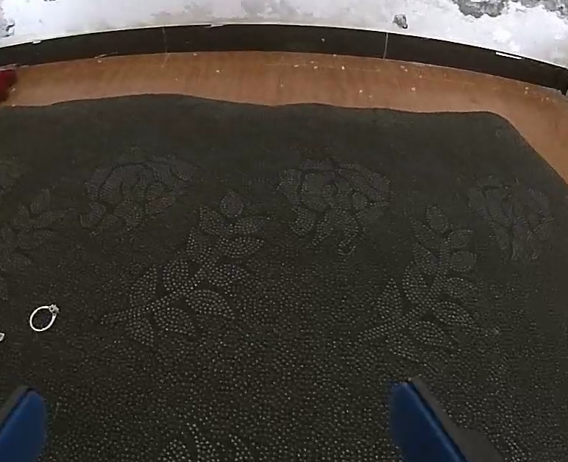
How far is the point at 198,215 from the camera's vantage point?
33.8 cm

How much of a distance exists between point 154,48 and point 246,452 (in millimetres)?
1586

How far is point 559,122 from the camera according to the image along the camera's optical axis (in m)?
1.399

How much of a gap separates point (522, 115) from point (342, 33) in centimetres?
69.2

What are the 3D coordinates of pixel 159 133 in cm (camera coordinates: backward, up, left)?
(-41.3, 9.5, 11.7)

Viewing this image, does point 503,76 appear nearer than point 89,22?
No

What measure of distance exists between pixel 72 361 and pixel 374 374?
18.5cm

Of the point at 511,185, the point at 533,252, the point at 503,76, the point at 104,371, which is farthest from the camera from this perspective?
the point at 503,76

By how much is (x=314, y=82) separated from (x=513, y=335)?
124.5 centimetres

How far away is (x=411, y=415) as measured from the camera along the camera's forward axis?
0.100 m

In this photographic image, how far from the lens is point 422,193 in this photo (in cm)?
37.0

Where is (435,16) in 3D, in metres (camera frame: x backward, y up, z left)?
(-1.424, 0.766, -0.559)

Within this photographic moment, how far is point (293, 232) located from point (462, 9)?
58.35 inches

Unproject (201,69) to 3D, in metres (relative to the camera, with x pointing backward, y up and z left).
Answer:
(-1.441, 0.550, 0.263)

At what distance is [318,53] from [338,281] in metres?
1.420

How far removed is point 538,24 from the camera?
4.555 feet

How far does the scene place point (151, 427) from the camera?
0.224m

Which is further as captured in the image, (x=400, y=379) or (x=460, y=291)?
(x=460, y=291)

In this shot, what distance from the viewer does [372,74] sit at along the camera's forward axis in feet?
4.811

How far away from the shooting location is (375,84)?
142.2 cm

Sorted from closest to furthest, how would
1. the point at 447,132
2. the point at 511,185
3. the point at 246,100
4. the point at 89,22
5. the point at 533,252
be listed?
1. the point at 533,252
2. the point at 511,185
3. the point at 447,132
4. the point at 246,100
5. the point at 89,22

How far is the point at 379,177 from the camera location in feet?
1.248

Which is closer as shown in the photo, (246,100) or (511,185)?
(511,185)
